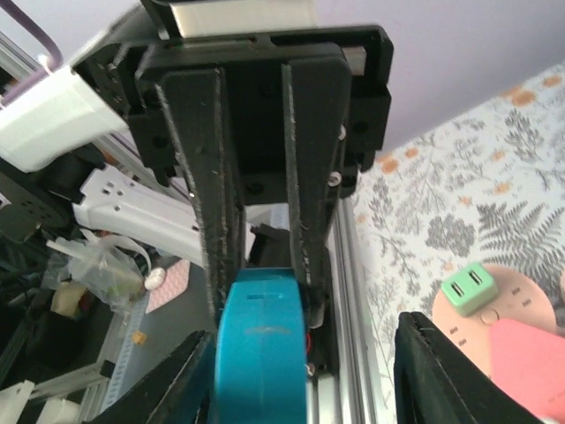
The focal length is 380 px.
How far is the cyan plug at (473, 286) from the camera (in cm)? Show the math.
Real span ≈ 4.1 cm
Edge pixels: (449, 302), (491, 275)
Apparent span = √((491 − 449)² + (302 − 275)²) = 50 px
Distance from the camera = focal length × real span ÷ apparent span = 380 × 4.1 ÷ 50 = 31.2 cm
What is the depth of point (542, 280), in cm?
37.6
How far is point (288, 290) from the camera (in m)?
0.09
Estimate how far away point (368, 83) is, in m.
0.15
